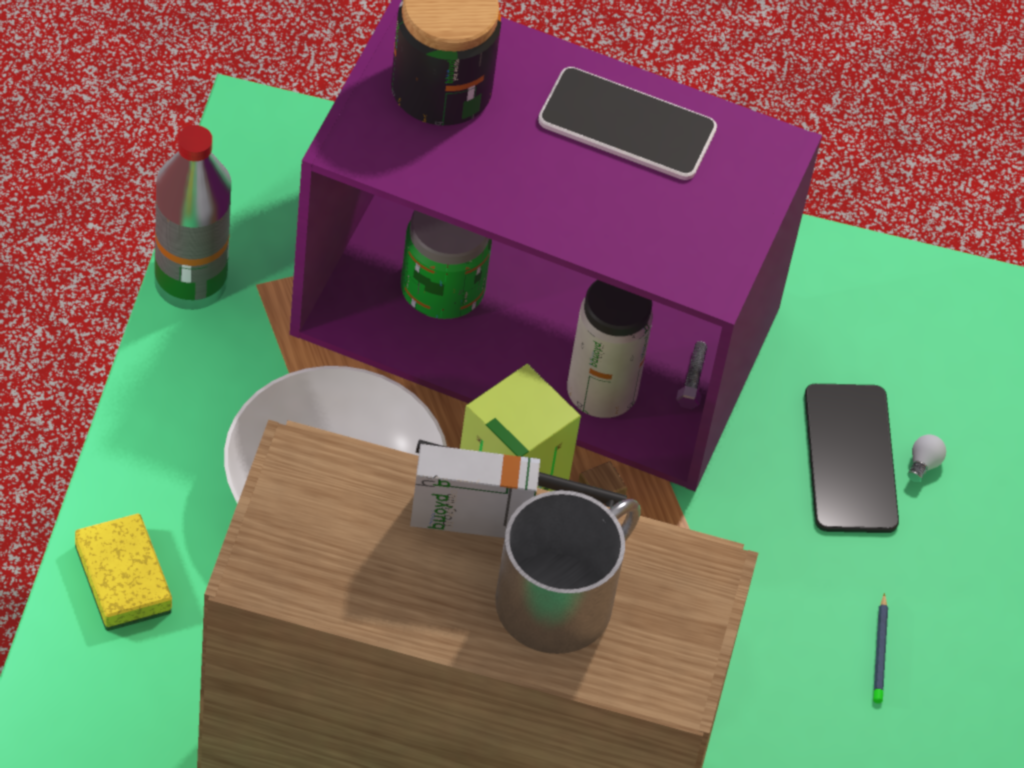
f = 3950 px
The image puts the bulb at (x=926, y=456) at a depth of 3.52 m.
From the viewpoint of this photo, the box at (x=470, y=489) is 2.92 m away.
In this image, the depth of the bolt at (x=690, y=389) is roughly 3.53 m.
In this image, the depth of pixel (x=679, y=386) is roughly 3.55 m.
From the viewpoint of this photo, the bottle at (x=192, y=223) is 3.46 m away.
Comparing pixel (x=664, y=185) and pixel (x=620, y=48), the smaller distance from the camera belongs to pixel (x=664, y=185).
From the viewpoint, pixel (x=655, y=361) is farther than pixel (x=625, y=638) by approximately 0.63 m.
The range from the camera to pixel (x=193, y=732) is 3.33 m.
